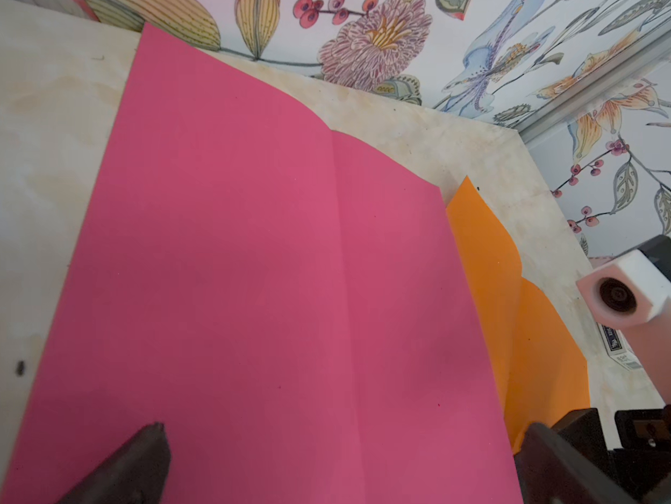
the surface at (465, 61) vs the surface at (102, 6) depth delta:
175mm
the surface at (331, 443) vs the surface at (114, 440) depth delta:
36mm
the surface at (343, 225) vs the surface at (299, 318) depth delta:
39mm
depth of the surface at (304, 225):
167mm
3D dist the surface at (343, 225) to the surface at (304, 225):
26mm
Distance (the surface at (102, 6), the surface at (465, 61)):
284mm
